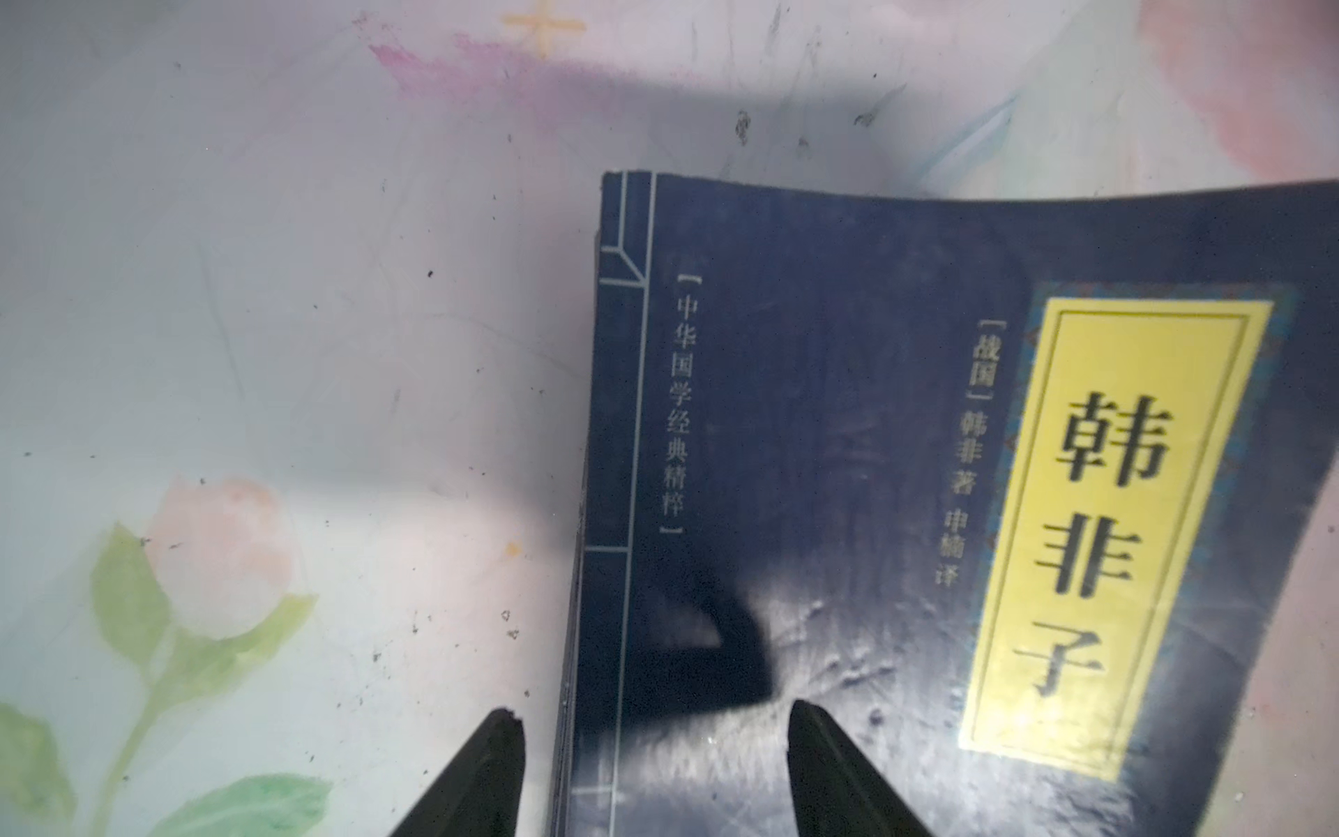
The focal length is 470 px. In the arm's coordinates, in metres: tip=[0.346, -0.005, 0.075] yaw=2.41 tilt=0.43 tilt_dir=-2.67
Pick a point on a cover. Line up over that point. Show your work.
Cover: at (870, 472)
Going straight down, the gripper lands at: (647, 681)
Error right in the picture ≈ 0.048 m
Error up in the picture ≈ 0.043 m
Picture right, in the arm's axes = (cos(yaw), sin(yaw)) = (cos(2.41), sin(2.41)) = (-0.744, 0.668)
Picture up, in the arm's axes = (-sin(yaw), cos(yaw)) = (-0.668, -0.744)
Move = error right · picture right + error up · picture up = 0.048 · (-0.744, 0.668) + 0.043 · (-0.668, -0.744) = (-0.064, 0.000) m
Target = tip + move = (0.346, -0.005) + (-0.064, 0.000) = (0.282, -0.005) m
Distance to move = √((-0.064)² + 0.000²) = 0.064 m
Lined up before moving (within 0.02 m)? 0.064 ≥ 0.02, so no
